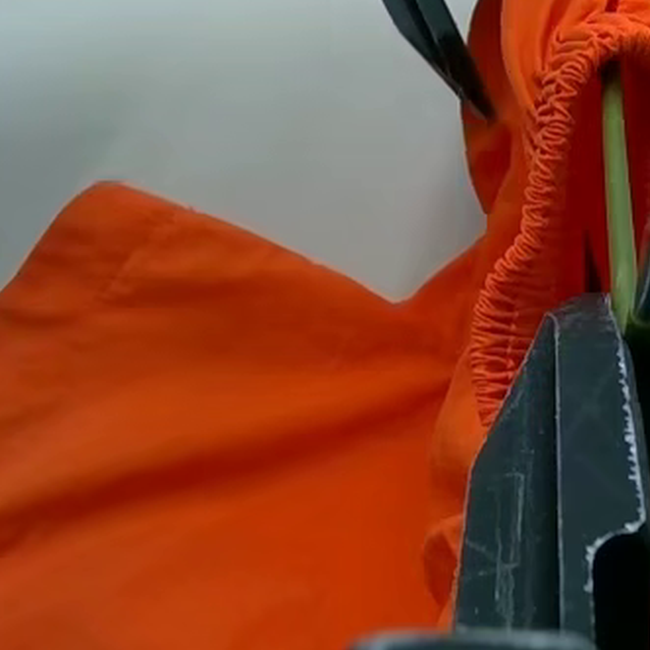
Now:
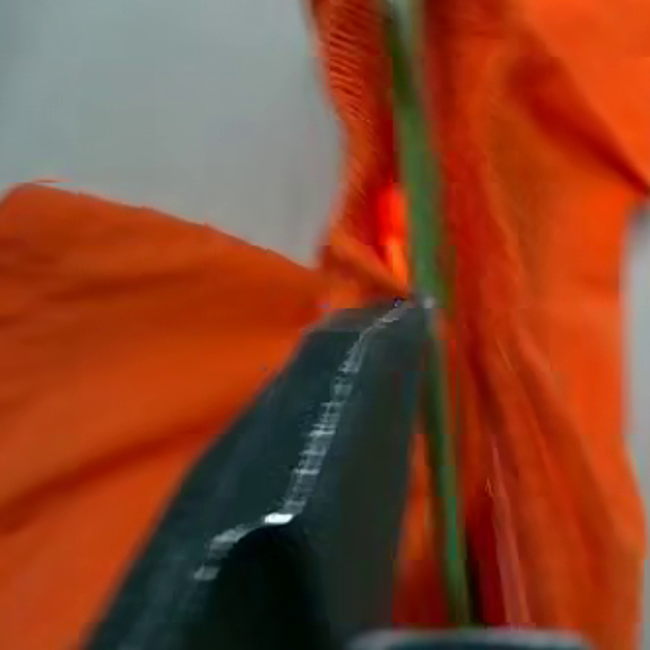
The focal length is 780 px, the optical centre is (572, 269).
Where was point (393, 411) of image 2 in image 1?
on the gripper
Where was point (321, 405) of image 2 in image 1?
on the gripper
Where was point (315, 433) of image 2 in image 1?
on the gripper
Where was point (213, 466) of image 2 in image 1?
on the gripper
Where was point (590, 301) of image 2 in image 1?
out of view
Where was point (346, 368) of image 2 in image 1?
on the gripper
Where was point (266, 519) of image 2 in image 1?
on the gripper
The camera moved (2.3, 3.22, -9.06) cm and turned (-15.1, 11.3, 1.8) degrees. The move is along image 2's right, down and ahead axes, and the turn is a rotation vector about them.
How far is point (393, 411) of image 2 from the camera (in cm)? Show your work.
Match in image 1: it moves with the camera, so can't triangulate
Depth ≈ 7.8 cm
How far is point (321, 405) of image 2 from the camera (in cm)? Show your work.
Match in image 1: it moves with the camera, so can't triangulate
Depth ≈ 6.7 cm
